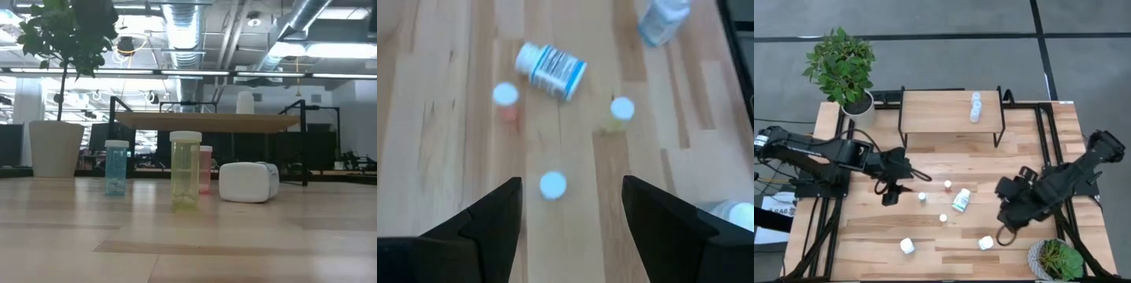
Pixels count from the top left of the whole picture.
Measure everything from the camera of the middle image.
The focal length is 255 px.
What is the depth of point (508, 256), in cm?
8.4
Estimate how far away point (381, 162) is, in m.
0.31
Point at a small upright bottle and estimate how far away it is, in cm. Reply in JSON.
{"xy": [553, 186], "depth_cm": 25.1}
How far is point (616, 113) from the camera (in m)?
0.28
